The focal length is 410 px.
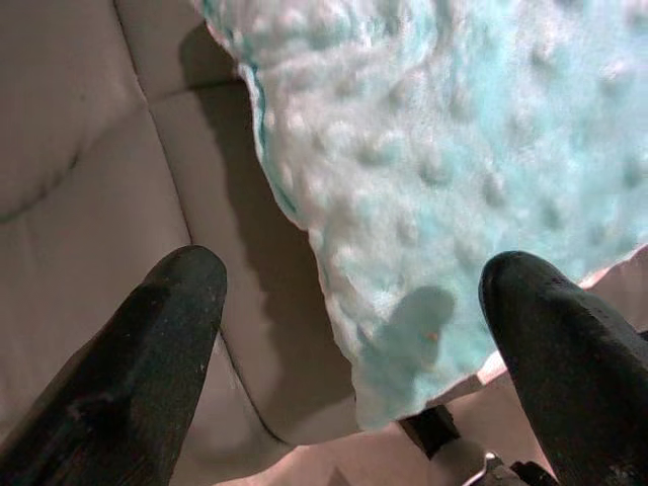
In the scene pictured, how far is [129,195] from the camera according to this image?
0.869 ft

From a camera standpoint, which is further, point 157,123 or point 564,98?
point 157,123

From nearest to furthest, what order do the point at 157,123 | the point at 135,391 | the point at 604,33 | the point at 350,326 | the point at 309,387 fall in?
the point at 135,391 → the point at 604,33 → the point at 350,326 → the point at 309,387 → the point at 157,123

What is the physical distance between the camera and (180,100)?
28.3cm

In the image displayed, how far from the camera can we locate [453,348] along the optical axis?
137 millimetres

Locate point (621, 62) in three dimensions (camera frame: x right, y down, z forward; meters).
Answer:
(0.085, -0.052, 0.118)

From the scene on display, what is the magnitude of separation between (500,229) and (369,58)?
0.233 feet

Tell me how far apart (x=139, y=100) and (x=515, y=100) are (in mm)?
260

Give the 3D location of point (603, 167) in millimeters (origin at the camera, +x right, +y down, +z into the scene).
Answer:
(86, -24, 127)

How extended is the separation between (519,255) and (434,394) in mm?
74

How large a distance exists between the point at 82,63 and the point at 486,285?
12.63 inches

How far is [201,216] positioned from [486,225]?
18.1 cm

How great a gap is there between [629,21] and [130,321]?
0.491 feet

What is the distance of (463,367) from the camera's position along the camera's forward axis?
0.139 m

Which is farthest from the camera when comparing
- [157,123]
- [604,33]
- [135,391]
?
[157,123]

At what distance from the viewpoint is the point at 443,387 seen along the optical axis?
0.146 meters

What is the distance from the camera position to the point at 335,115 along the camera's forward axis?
0.479ft

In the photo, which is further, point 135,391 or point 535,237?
point 535,237

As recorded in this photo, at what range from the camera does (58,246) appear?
0.856 feet

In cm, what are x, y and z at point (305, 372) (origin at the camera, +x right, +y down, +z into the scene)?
(-1.2, 7.4, 23.6)

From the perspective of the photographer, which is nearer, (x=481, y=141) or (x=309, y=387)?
(x=481, y=141)

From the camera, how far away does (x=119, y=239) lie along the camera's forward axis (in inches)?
10.04

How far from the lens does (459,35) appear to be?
12.2cm
